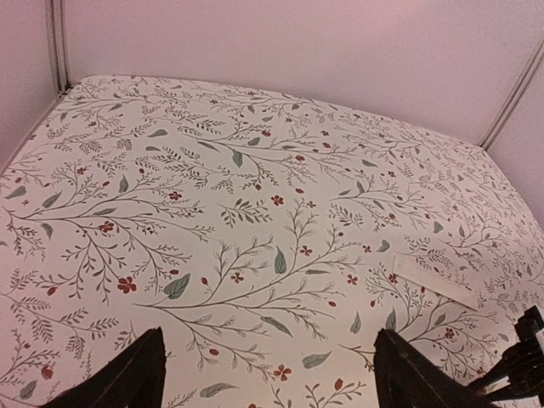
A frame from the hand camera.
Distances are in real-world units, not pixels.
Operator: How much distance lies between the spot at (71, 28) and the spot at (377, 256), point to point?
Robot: About 68.7cm
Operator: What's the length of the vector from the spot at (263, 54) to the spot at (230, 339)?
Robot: About 52.1cm
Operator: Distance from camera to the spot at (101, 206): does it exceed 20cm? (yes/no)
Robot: Yes
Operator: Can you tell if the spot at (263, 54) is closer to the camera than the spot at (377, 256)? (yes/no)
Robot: No
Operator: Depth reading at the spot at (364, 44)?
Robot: About 53.8cm
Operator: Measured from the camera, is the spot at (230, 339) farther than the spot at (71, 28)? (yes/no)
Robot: No
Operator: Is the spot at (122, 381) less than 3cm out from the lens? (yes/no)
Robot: No
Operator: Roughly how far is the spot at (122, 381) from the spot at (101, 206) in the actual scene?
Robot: About 28.6cm
